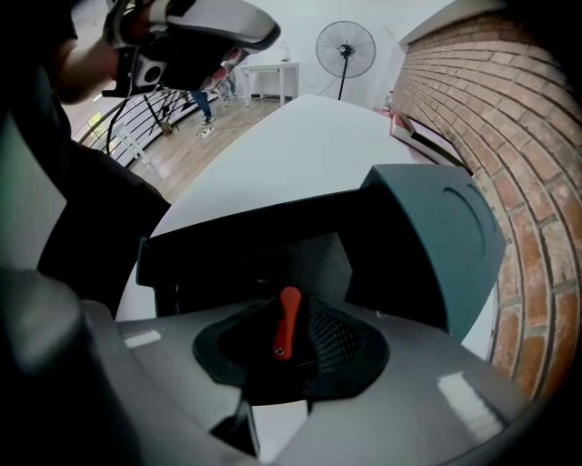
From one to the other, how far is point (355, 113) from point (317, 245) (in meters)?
0.42

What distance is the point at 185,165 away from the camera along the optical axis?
1.15 metres

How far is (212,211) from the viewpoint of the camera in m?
0.15

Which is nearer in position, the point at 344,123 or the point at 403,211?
the point at 403,211

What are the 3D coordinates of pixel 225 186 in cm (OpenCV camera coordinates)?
(-9.3, -5.8, 16.8)

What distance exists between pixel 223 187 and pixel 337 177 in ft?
0.53

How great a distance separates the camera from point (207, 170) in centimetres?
18.0

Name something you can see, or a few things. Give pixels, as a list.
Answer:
- knife (286,318)

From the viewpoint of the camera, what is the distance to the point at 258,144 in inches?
8.30

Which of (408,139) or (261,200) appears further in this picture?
(408,139)

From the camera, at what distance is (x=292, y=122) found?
0.828 feet

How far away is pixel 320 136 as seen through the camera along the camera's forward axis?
23.0cm

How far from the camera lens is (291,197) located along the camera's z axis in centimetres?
16.5

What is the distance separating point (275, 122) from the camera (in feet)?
0.82

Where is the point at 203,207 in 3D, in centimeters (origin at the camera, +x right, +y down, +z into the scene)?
(-11.5, -2.8, 15.4)

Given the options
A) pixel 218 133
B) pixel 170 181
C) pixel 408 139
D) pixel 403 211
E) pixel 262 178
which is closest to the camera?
pixel 403 211

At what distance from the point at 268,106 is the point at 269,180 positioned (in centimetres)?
272.6

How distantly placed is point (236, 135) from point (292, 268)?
73.36 inches
